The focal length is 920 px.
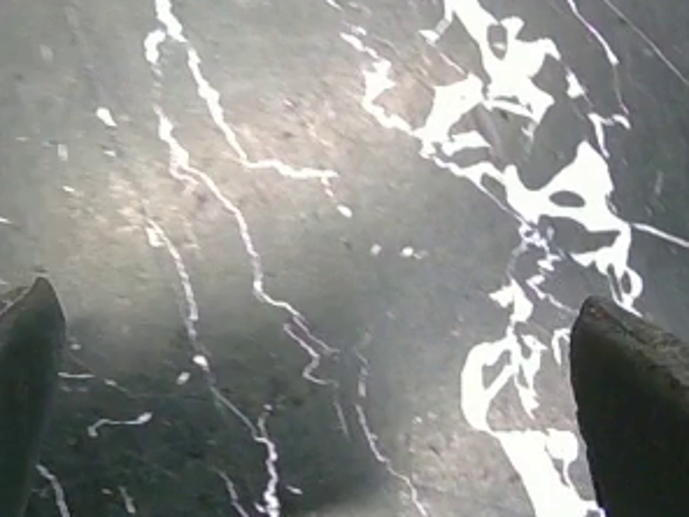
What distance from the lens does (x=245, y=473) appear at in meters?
0.21

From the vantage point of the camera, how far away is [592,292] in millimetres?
227

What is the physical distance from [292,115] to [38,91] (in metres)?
0.06

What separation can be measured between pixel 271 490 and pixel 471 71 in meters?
0.11

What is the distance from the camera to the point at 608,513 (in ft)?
0.43

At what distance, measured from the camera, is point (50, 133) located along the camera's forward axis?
0.20 m

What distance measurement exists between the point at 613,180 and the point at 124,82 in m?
0.12

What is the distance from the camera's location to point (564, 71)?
0.749ft

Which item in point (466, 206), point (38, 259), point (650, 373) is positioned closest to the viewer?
point (650, 373)

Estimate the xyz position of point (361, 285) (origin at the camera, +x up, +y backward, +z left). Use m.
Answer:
(-0.006, -0.216, -0.004)

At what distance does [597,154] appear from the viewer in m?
0.23

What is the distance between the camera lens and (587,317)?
14.2 centimetres

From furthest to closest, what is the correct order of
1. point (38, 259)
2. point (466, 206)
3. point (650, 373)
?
point (466, 206)
point (38, 259)
point (650, 373)

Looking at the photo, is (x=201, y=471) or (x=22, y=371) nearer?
(x=22, y=371)

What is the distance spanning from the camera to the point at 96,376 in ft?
0.67

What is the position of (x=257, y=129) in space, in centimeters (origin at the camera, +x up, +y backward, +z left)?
(3.0, -21.2, 2.0)

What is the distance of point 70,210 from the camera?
20.3cm

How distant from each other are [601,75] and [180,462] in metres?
0.14

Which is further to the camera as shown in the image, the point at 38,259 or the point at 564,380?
the point at 564,380

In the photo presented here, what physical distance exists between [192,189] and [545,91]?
0.09 meters

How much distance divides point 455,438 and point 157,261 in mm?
81

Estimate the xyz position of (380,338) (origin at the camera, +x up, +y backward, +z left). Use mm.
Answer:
(-18, -216, -8)
